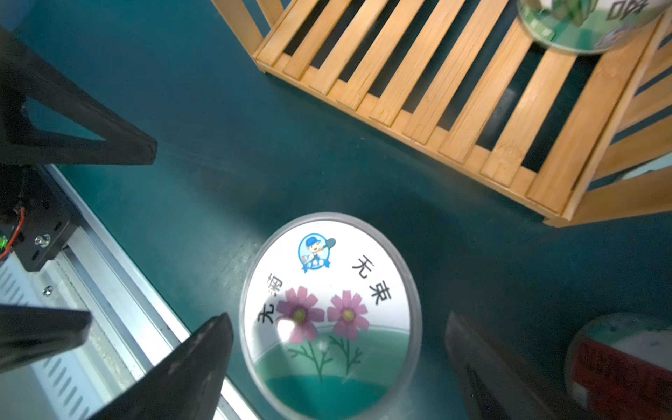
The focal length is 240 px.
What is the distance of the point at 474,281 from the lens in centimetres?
17.4

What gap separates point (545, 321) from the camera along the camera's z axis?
0.526ft

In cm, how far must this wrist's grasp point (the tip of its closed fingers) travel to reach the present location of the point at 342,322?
0.6

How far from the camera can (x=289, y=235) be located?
0.113 meters

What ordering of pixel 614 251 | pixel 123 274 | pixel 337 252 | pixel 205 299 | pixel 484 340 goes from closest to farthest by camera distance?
pixel 484 340, pixel 337 252, pixel 614 251, pixel 205 299, pixel 123 274

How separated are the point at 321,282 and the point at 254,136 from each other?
0.590 ft

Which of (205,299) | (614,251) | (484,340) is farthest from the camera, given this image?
(205,299)

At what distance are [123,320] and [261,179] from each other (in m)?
0.179

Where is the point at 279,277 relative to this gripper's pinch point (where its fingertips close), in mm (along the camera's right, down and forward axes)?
(-27, -16, 14)

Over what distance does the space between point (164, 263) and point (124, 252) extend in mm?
50

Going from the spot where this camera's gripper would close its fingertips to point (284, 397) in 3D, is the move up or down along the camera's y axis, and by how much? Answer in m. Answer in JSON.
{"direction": "down", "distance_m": 0.024}

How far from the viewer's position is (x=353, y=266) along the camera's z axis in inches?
4.12

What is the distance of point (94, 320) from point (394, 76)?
351mm

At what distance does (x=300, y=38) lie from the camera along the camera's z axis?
23.7 cm

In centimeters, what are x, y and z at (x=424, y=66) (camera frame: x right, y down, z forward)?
(7.4, -10.2, 19.8)

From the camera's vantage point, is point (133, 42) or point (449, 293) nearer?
point (449, 293)

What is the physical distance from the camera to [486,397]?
0.078 meters

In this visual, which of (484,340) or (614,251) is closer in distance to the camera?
(484,340)

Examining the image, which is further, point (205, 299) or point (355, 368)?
point (205, 299)

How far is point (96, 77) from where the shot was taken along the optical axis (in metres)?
0.308

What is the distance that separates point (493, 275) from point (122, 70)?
1.503 feet

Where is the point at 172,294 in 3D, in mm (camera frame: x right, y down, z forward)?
(-152, 84, 217)

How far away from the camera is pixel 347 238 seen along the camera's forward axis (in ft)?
0.354

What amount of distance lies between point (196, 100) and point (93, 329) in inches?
9.25

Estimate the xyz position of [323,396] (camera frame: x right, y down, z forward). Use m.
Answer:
(-0.005, 0.074, 0.093)

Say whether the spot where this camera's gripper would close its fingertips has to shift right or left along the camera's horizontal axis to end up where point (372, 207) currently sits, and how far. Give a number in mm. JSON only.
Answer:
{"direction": "right", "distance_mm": 30}

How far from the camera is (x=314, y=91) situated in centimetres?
21.6
